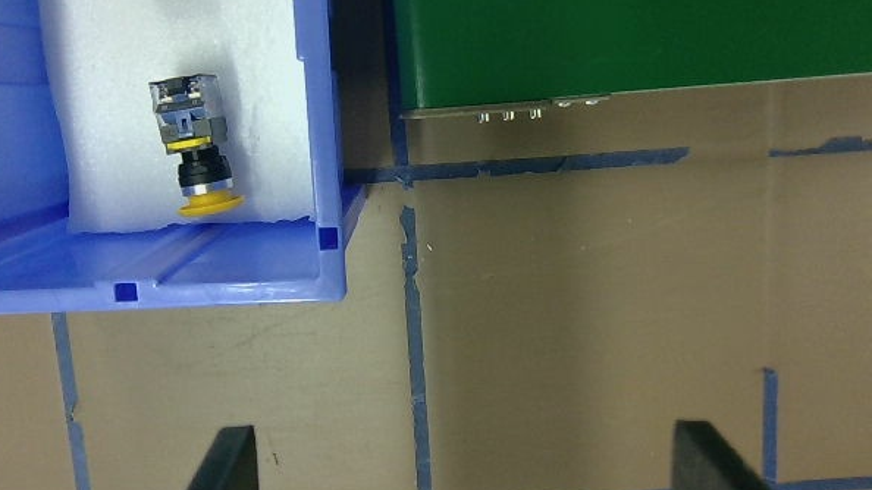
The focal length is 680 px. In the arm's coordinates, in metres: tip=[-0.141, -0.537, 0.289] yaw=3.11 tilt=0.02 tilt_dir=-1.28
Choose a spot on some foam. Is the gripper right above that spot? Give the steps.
Foam: at (119, 33)
Where the gripper would land: (430, 240)
Gap right in the image: about -0.181 m
Gap up in the image: about 0.133 m
Image right, in the arm's axes = (cos(yaw), sin(yaw)) = (cos(3.11), sin(3.11)) = (-1.000, 0.032)
Image up, in the arm's axes = (-sin(yaw), cos(yaw)) = (-0.032, -1.000)
Move = gap right * image right + gap up * image up = -0.181 * (-1.000, 0.032) + 0.133 * (-0.032, -1.000) = (0.177, -0.139) m
New position = tip + move = (-0.141, -0.537) + (0.177, -0.139) = (0.036, -0.676) m
Distance to move = sqrt(0.177^2 + (-0.139)^2) = 0.225 m
Lined up (within 0.02 m)? 0.225 >= 0.02, so no
